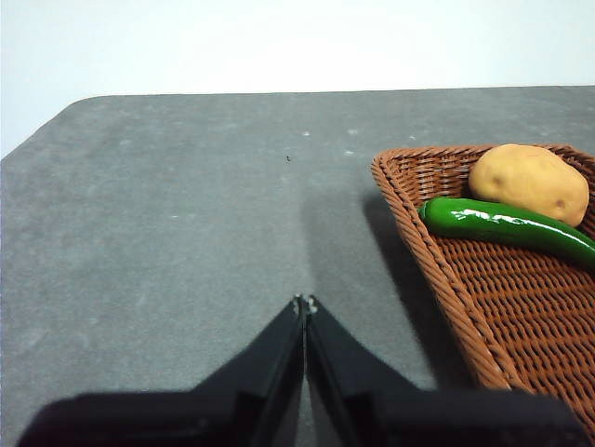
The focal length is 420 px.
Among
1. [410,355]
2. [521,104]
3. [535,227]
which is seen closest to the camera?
[410,355]

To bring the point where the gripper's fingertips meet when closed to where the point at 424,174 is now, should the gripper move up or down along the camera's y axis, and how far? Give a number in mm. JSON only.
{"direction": "up", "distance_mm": 71}

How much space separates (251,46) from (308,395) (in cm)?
59.7

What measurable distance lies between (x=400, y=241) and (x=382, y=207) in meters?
0.058

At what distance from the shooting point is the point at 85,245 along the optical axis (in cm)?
35.6

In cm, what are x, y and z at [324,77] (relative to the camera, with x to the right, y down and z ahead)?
(3.5, -25.1, 72.5)

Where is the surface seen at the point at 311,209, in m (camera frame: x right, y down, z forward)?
(0.007, -0.014, 0.407)

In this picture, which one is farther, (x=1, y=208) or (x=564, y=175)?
(x=1, y=208)

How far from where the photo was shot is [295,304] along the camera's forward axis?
0.412 ft

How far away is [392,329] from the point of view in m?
0.281

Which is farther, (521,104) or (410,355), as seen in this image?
(521,104)

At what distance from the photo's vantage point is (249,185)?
44.6 cm

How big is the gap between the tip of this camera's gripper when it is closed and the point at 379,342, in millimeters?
155

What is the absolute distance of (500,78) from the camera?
29.77 inches

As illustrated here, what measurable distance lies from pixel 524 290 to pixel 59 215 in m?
0.395

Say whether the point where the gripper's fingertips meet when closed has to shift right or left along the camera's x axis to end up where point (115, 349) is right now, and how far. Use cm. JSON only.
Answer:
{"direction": "left", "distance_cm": 11.8}

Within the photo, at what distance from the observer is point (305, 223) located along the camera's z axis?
0.386 metres

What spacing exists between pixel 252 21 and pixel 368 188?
1.279 ft

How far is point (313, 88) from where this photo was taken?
0.733 metres

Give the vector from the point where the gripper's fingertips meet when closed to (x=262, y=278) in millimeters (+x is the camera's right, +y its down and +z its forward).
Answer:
(-32, 15, 189)

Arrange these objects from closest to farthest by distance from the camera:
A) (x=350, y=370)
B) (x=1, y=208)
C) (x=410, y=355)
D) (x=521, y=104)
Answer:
1. (x=350, y=370)
2. (x=410, y=355)
3. (x=1, y=208)
4. (x=521, y=104)

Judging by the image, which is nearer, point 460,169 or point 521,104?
point 460,169

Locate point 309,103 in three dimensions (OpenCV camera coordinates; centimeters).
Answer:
(0.7, -19.4, 68.1)

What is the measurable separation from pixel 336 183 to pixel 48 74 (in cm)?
53.2

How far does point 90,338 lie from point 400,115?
0.516m

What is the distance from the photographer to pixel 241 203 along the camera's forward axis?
1.365 ft

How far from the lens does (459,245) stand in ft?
1.106
